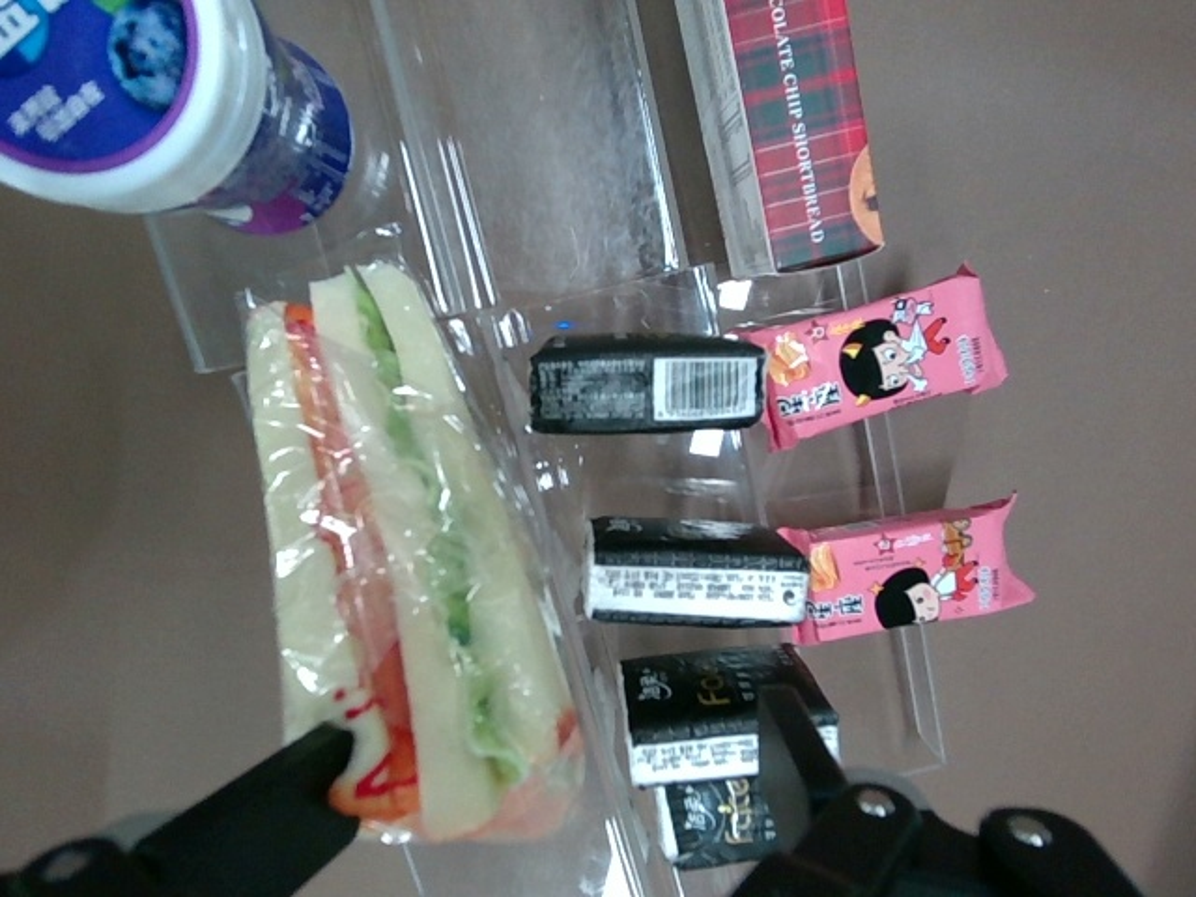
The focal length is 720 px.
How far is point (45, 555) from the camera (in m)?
0.358
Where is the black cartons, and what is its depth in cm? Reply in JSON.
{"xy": [696, 570], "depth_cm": 23.6}
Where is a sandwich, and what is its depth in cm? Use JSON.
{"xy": [402, 561], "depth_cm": 14.4}
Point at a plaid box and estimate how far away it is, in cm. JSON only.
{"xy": [793, 122], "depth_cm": 23.9}
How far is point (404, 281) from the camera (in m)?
0.195
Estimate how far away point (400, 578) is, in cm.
14.2
